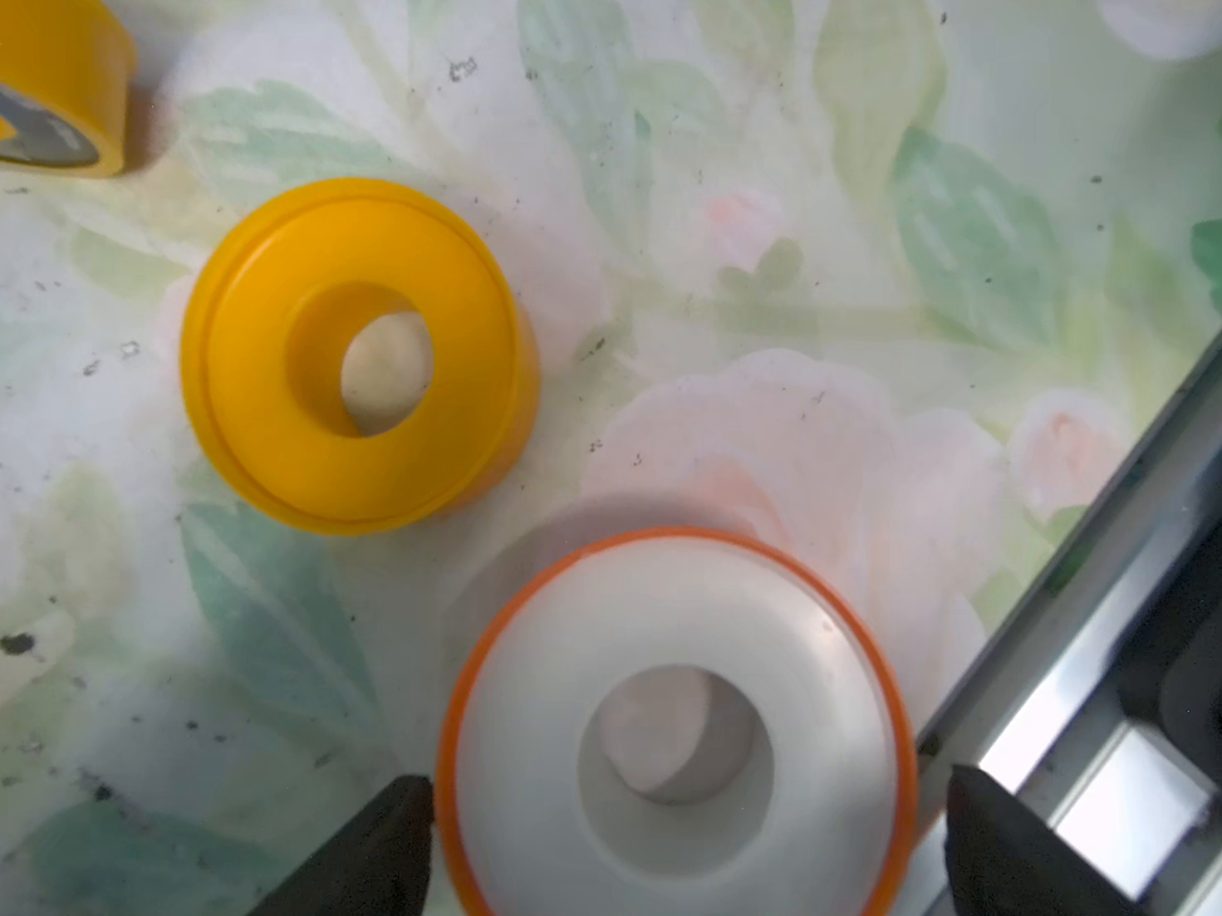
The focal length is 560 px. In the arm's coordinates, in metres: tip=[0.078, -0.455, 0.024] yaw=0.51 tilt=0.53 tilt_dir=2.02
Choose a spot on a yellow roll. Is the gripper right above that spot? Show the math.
Yellow roll: at (356, 353)
Spot straight below the gripper: (684, 743)
Gap right in the picture: about -0.064 m
Gap up in the picture: about 0.071 m
Picture right, in the arm's axes = (cos(yaw), sin(yaw)) = (cos(0.51), sin(0.51)) = (0.873, 0.488)
Picture up, in the arm's axes = (-sin(yaw), cos(yaw)) = (-0.488, 0.873)
Move = gap right * picture right + gap up * picture up = -0.064 * (0.873, 0.488) + 0.071 * (-0.488, 0.873) = (-0.091, 0.031) m
Target = tip + move = (0.078, -0.455) + (-0.091, 0.031) = (-0.013, -0.424) m
Distance to move = sqrt((-0.091)^2 + 0.031^2) = 0.096 m
Lined up (within 0.02 m)? 0.096 >= 0.02, so no
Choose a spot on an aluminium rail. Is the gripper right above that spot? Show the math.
Aluminium rail: at (1199, 463)
Spot straight below the gripper: (684, 743)
Gap right in the picture: about 0.104 m
Gap up in the picture: about 0.051 m
Picture right, in the arm's axes = (cos(yaw), sin(yaw)) = (cos(0.51), sin(0.51)) = (0.873, 0.488)
Picture up, in the arm's axes = (-sin(yaw), cos(yaw)) = (-0.488, 0.873)
Move = gap right * picture right + gap up * picture up = 0.104 * (0.873, 0.488) + 0.051 * (-0.488, 0.873) = (0.066, 0.095) m
Target = tip + move = (0.078, -0.455) + (0.066, 0.095) = (0.144, -0.360) m
Distance to move = sqrt(0.066^2 + 0.095^2) = 0.116 m
Lined up (within 0.02 m)? 0.116 >= 0.02, so no
